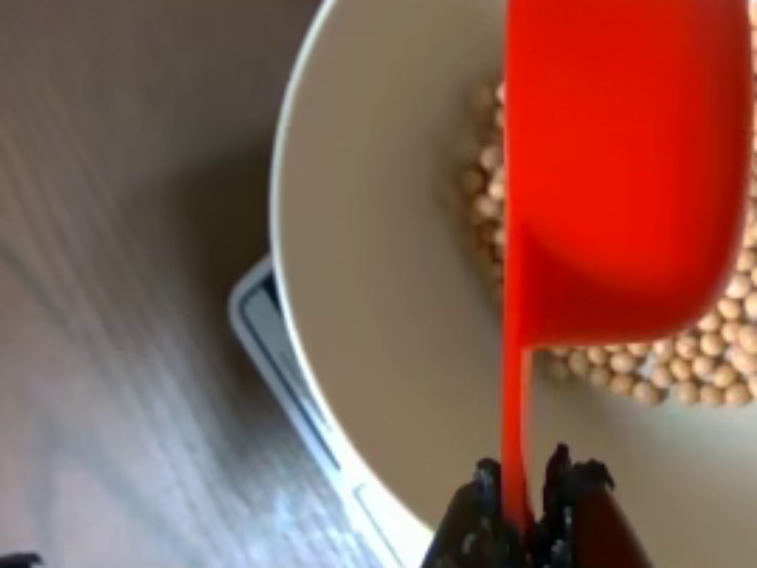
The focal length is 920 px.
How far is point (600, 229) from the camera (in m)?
0.092
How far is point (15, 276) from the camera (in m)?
0.354
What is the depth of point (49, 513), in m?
0.350
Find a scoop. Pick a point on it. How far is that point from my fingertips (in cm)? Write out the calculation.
Where the fingertips would meet: pixel (504, 558), depth ≈ 9.5 cm
Scoop: pixel (631, 49), depth ≈ 9.3 cm
Forward = object depth - fingertip depth = 9.3 - 9.5 = -0.2 cm
Right of the fingertips ≈ 1.3 cm
Down from the fingertips ≈ -5.3 cm
Straight-line distance = sqrt(forward^2 + right^2 + down^2) = sqrt((-0.2)^2 + 1.3^2 + (-5.3)^2) = 5.5 cm
